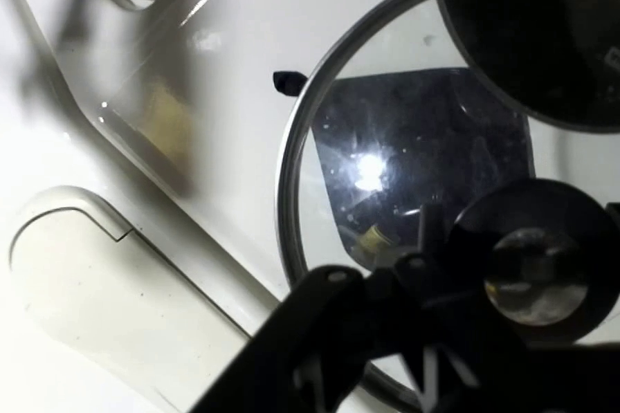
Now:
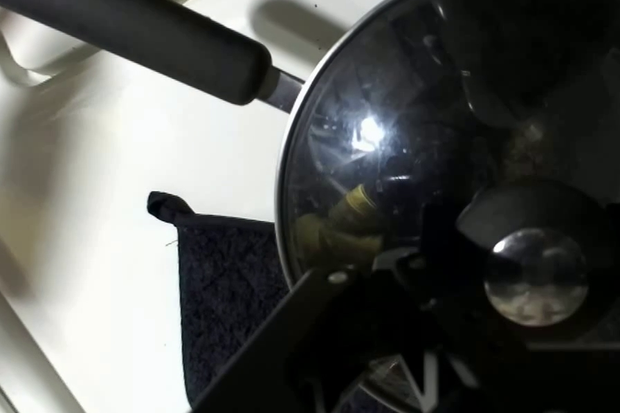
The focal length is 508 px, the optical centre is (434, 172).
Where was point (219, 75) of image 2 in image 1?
out of view
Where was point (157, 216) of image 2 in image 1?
[284, 92]
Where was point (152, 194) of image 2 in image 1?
[276, 74]
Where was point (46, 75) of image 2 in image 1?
[150, 0]
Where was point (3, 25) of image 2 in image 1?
out of view
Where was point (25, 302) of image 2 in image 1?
[193, 201]
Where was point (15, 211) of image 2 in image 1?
[163, 122]
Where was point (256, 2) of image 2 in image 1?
out of view
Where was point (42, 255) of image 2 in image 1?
[196, 155]
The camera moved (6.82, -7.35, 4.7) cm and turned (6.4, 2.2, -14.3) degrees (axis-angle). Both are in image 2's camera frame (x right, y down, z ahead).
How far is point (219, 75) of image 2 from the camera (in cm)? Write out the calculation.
In image 1: out of view, so can't triangulate
Estimated depth ≈ 19.3 cm
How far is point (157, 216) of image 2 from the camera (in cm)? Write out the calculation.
In image 1: (284, 92)
Lens distortion: small
With the camera's turn undone = (284, 92) rotated by (-6.4, -2.2, 14.3) degrees = (283, 112)
Shift in x = 283 - 157 = 126 px
Pixels from centre = 283 - 434 = -151 px
Depth = (focal length × move right - pixels from centre × move ahead) / shift = (508 × 6.82 - (-151) × 4.7) / 126 = (3464.56 - (-709.7)) / 126 = 4174.26 / 126 = 33.1 cm
